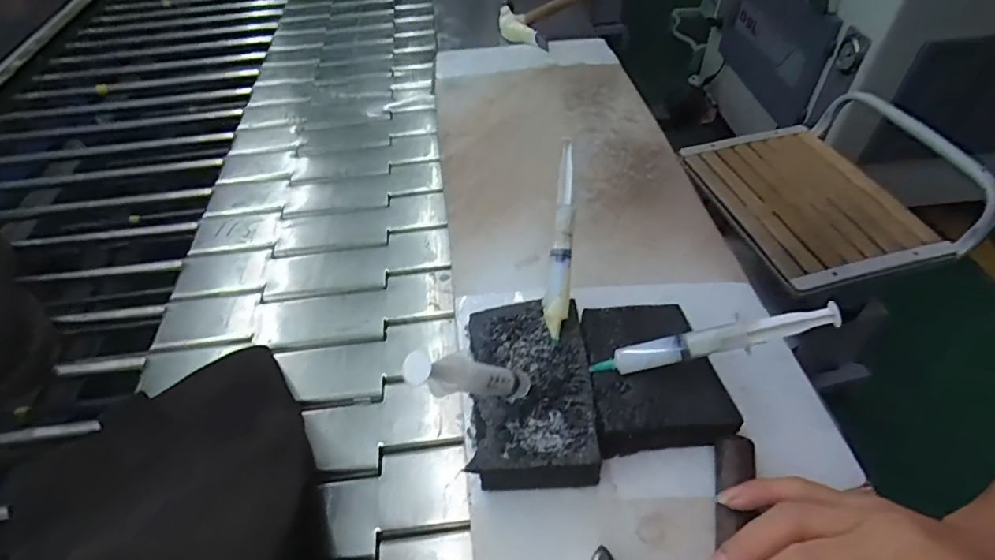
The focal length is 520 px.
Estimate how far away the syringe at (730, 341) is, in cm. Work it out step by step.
Opposite edges: (589, 368), (841, 312)
Actual span ≈ 16.3 cm
Apparent span = √((841 - 589)² + (368 - 312)²) = 258 px
Depth = focal length × actual span / apparent span = 520 × 16.3 / 258 = 32.9 cm
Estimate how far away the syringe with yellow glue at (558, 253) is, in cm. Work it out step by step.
Opposite edges: (572, 146), (552, 339)
Actual span ≈ 14.0 cm
Apparent span = √((572 - 552)² + (339 - 146)²) = 194 px
Depth = focal length × actual span / apparent span = 520 × 14.0 / 194 = 37.5 cm
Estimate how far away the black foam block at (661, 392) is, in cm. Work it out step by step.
Opposite edges: (651, 305), (673, 447)
Actual span ≈ 10.0 cm
Apparent span = √((673 - 651)² + (447 - 305)²) = 144 px
Depth = focal length × actual span / apparent span = 520 × 10.0 / 144 = 36.1 cm
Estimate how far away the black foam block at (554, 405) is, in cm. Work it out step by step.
Opposite edges: (536, 299), (534, 489)
Actual span ≈ 13.0 cm
Apparent span = √((536 - 534)² + (489 - 299)²) = 190 px
Depth = focal length × actual span / apparent span = 520 × 13.0 / 190 = 35.6 cm
